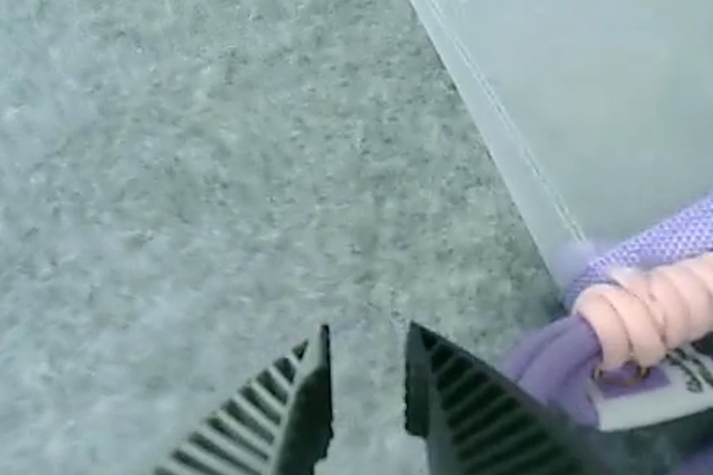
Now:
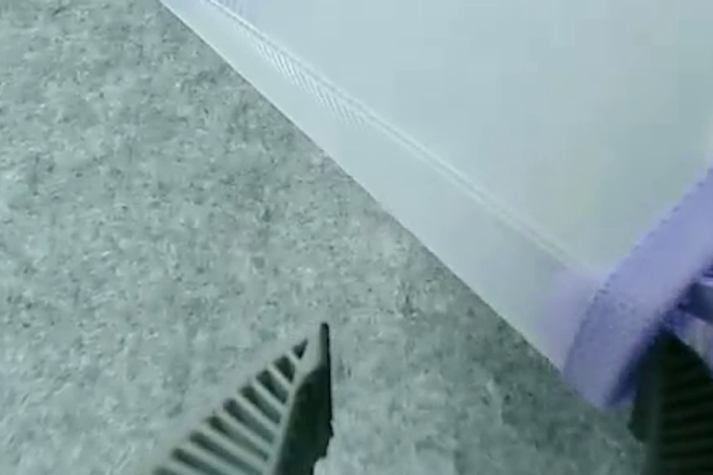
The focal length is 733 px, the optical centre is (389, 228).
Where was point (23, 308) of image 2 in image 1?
[219, 186]
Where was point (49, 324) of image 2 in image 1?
[242, 200]
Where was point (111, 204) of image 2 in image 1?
[299, 87]
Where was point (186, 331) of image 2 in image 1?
[371, 199]
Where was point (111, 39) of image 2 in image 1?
out of view
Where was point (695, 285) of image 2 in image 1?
moved
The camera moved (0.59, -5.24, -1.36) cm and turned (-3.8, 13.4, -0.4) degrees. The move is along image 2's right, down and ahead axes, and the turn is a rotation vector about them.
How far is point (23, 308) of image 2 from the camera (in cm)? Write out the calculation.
In image 1: (219, 186)
Lens distortion: small
Without the rotation = (219, 186) rotated by (3.8, -13.4, 0.4) degrees = (23, 129)
Disparity in y = 129 - 308 = -179 px
Pixels from centre = 129 - 228 = -99 px
Depth = (focal length * move down - pixels from centre * move ahead) / disparity = (733 * (-5.24) - (-99) * (-1.36)) / (-179) = (-3840.92 - 134.64) / (-179) = -3975.56 / (-179) = 22.2 cm
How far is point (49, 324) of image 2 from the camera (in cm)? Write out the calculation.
In image 1: (242, 200)
Lens distortion: small
Without the rotation = (242, 200) rotated by (3.8, -13.4, 0.4) degrees = (50, 145)
Disparity in y = 145 - 324 = -179 px
Pixels from centre = 145 - 228 = -83 px
Depth = (focal length * move down - pixels from centre * move ahead) / disparity = (733 * (-5.24) - (-83) * (-1.36)) / (-179) = (-3840.92 - 112.88) / (-179) = -3953.8 / (-179) = 22.1 cm
